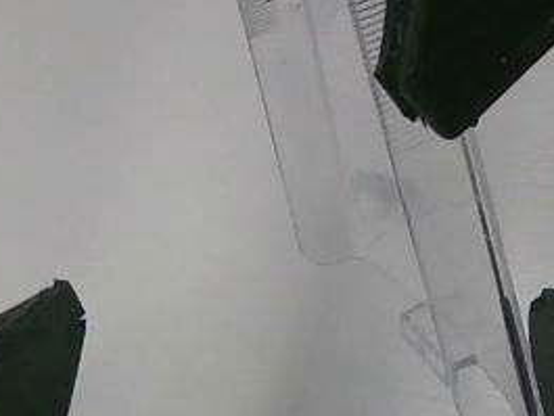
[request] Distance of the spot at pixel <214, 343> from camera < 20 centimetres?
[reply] No.
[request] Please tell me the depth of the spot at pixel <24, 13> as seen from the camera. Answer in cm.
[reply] Around 62.9 centimetres.
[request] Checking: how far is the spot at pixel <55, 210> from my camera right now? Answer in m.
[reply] Around 0.532 metres.
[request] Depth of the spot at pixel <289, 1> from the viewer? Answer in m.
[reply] Around 0.155 metres.
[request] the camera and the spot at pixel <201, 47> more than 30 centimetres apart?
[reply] Yes.
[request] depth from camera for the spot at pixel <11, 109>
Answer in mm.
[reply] Around 586 millimetres.
